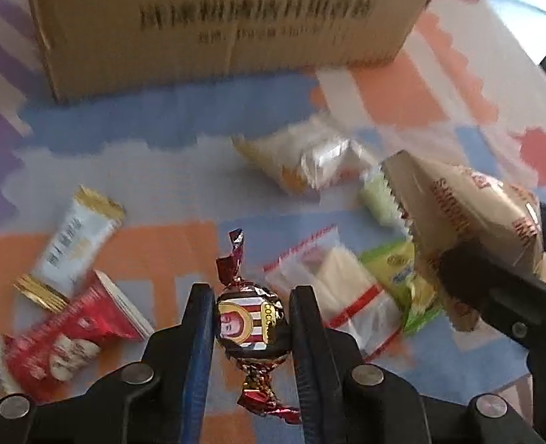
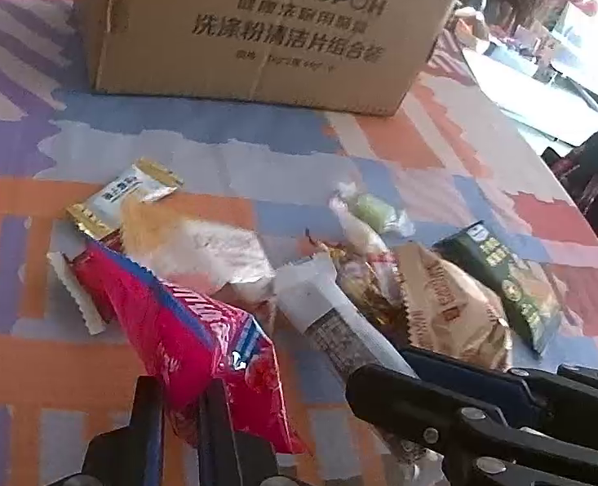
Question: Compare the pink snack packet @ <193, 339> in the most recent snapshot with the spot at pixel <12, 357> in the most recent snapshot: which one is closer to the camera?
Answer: pink snack packet @ <193, 339> in the most recent snapshot

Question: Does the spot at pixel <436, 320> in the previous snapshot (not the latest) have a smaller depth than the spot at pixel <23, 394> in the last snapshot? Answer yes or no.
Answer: no

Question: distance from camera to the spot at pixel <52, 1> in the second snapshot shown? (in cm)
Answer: 34.2

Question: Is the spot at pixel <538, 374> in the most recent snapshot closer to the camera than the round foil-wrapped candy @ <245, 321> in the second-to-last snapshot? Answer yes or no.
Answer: no

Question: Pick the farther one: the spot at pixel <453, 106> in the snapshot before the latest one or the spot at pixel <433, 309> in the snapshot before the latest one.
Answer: spot at pixel <453, 106> in the snapshot before the latest one

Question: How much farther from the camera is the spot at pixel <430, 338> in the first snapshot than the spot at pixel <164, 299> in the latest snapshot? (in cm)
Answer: 6.1

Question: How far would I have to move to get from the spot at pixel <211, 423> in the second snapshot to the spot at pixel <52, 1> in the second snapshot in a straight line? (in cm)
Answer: 38.5

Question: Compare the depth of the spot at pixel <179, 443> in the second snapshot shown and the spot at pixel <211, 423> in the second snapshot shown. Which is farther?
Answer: spot at pixel <179, 443> in the second snapshot shown

